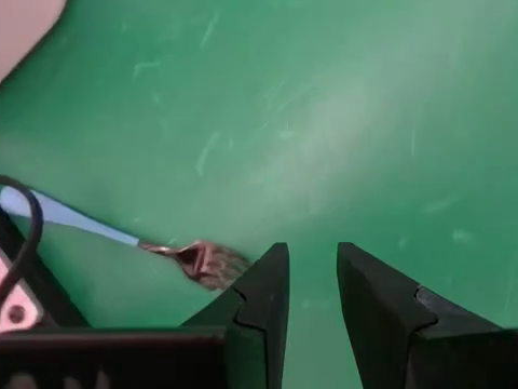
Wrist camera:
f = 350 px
Prompt: Camera's view: is leftward or rightward the way to push the blue-handled fork at (214, 265) so it ends up touching the handle at (59, 215)?
Response: Leftward

Prompt: If an outpainting tool extended the scene outward past the blue-handled fork at (214, 265), away from the handle at (59, 215), which border would grow, right or left?
Response: Right

